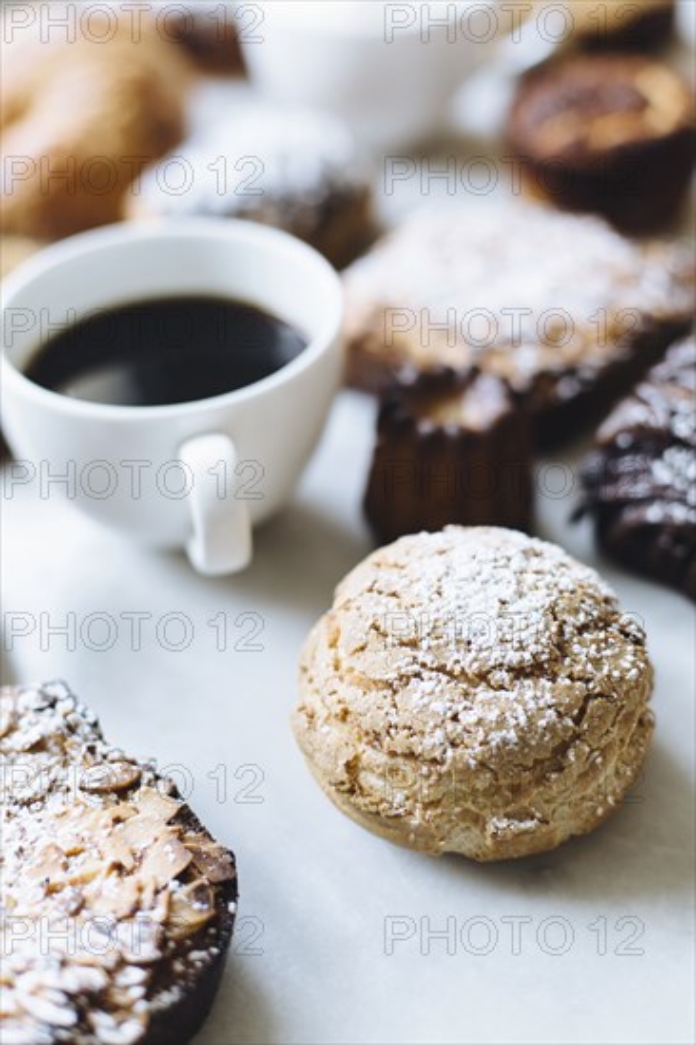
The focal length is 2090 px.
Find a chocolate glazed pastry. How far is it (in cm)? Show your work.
Pixel: (449, 455)
Opposite edges: (371, 523), (512, 401)
Size in pixels = √((512 − 371)² + (523 − 401)²) = 186 px
Real size ≈ 4.6 cm
Distance = focal length × real size ÷ size in pixels = 2090 × 4.6 ÷ 186 = 51.7 cm
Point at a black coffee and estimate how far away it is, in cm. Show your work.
Pixel: (164, 352)
Opposite edges: (25, 369), (305, 339)
Size in pixels = √((305 − 25)² + (369 − 339)²) = 282 px
Real size ≈ 7.1 cm
Distance = focal length × real size ÷ size in pixels = 2090 × 7.1 ÷ 282 = 52.6 cm
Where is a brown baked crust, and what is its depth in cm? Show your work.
Pixel: (476, 694)
Opposite edges: (301, 675), (651, 717)
Size in pixels = √((651 − 301)² + (717 − 675)²) = 353 px
Real size ≈ 7.6 cm
Distance = focal length × real size ÷ size in pixels = 2090 × 7.6 ÷ 353 = 45.0 cm
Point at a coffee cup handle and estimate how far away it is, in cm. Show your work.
Pixel: (215, 508)
Opposite edges: (206, 436), (223, 574)
Size in pixels = √((223 − 206)² + (574 − 436)²) = 139 px
Real size ≈ 3.3 cm
Distance = focal length × real size ÷ size in pixels = 2090 × 3.3 ÷ 139 = 49.6 cm
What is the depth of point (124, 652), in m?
0.51
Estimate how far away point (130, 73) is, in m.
0.65
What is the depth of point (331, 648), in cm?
46.9
